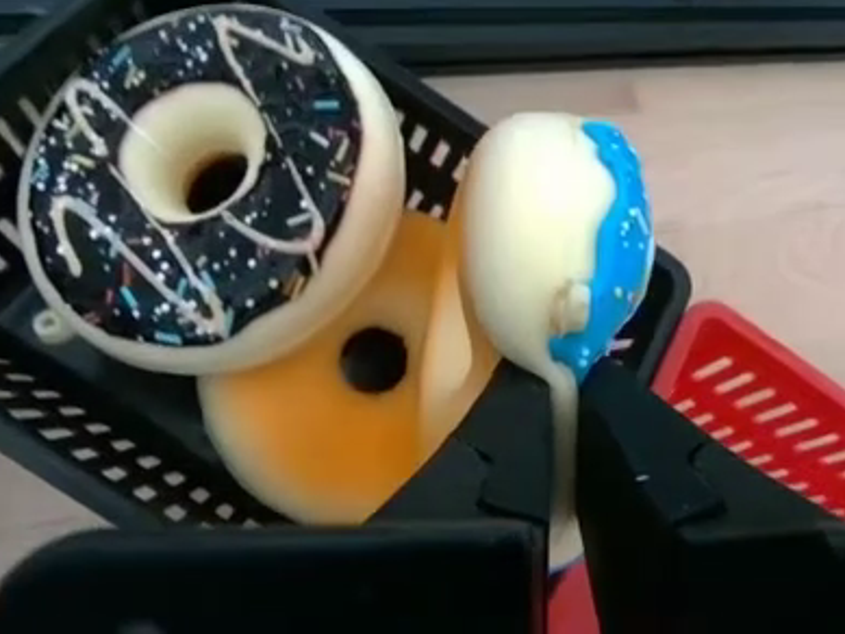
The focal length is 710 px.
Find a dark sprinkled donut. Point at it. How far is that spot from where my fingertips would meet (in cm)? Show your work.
Where the fingertips would meet: at (551, 374), depth ≈ 11.0 cm
Dark sprinkled donut: at (168, 283), depth ≈ 13.6 cm
Ahead = object depth - fingertip depth = 13.6 - 11.0 = 2.6 cm
Right of the fingertips ≈ -7.1 cm
Down from the fingertips ≈ -1.3 cm
Total distance = sqrt(ahead^2 + right^2 + down^2) = sqrt(2.6^2 + (-7.1)^2 + (-1.3)^2) = 7.7 cm
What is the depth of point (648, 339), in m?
0.168
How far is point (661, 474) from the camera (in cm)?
6.7
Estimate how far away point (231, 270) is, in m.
0.136
